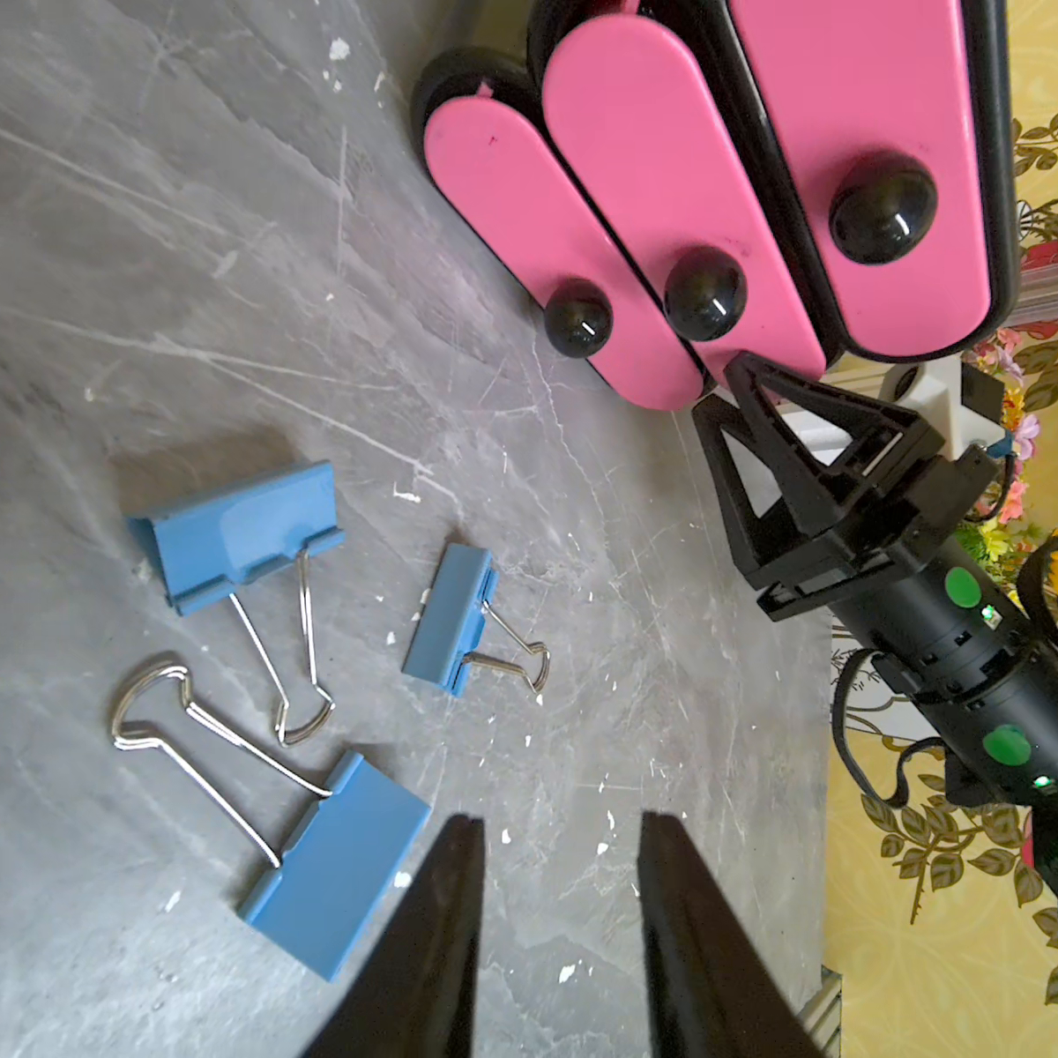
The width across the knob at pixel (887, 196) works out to three centimetres.
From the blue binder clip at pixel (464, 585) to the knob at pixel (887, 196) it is nineteen centimetres.
